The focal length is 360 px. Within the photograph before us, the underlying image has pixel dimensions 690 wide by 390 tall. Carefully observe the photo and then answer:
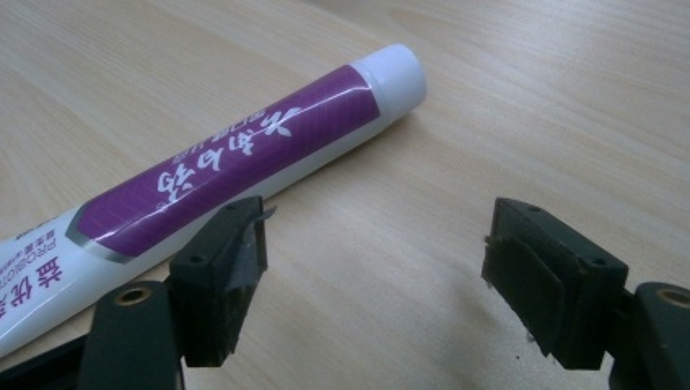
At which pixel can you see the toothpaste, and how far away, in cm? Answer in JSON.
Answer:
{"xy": [244, 158], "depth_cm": 12.5}

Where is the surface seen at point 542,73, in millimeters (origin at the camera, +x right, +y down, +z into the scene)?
(94, -57, 166)

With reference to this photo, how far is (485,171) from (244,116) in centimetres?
11.1

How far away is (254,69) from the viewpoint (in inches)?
7.20

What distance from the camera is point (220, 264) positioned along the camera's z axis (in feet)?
0.21

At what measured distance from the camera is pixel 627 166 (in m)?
0.14

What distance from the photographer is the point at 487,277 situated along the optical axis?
0.12 m

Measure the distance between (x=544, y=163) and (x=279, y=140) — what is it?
107 mm

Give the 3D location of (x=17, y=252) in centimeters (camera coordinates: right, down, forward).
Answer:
(-11.3, 2.0, 12.1)

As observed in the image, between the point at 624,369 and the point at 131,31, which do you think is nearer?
the point at 624,369

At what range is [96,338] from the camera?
52 mm

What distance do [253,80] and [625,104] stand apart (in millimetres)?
173

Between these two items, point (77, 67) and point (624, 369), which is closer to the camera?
point (624, 369)

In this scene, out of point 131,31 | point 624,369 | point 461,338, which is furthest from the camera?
point 131,31

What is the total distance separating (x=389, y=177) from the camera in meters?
0.15

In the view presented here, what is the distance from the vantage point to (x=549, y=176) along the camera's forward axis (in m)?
0.14

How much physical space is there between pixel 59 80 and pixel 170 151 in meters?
0.09

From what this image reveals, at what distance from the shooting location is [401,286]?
0.12 meters
